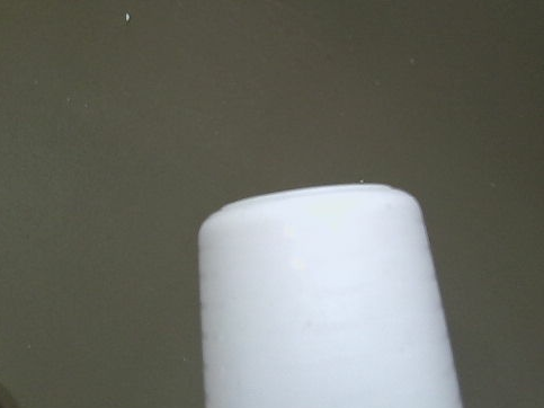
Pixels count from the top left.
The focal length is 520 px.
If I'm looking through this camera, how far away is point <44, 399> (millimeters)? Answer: Roughly 378 millimeters.
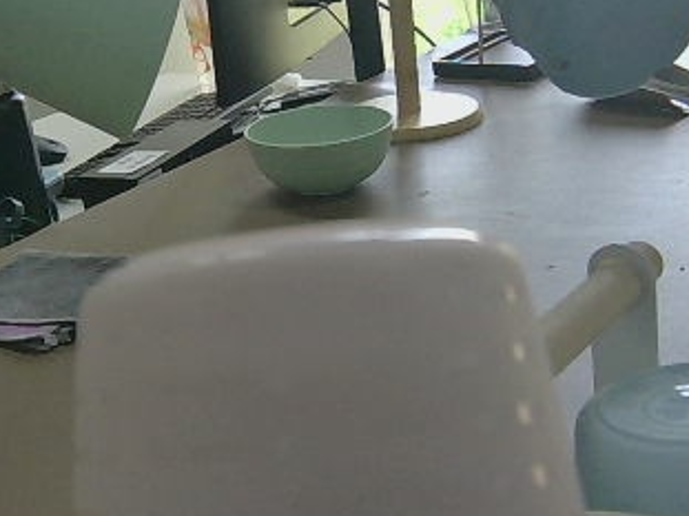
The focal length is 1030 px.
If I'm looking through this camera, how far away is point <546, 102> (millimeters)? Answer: Roughly 1099 millimeters.
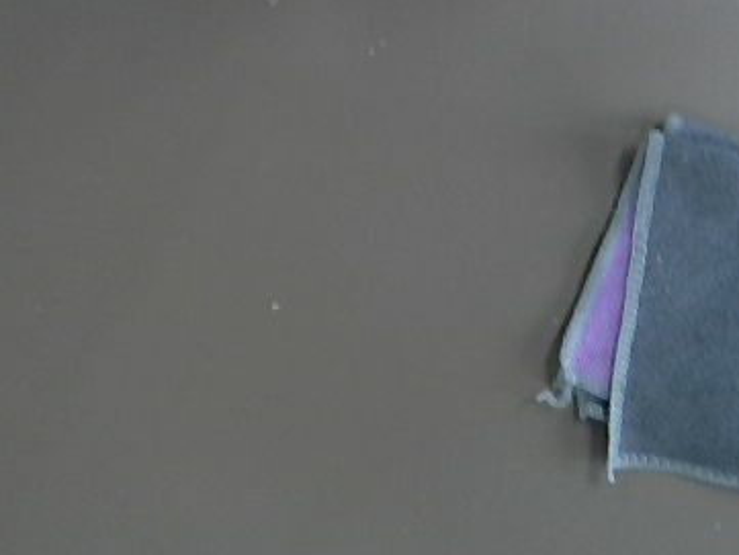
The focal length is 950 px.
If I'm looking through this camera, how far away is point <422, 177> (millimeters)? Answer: Roughly 384 millimeters.
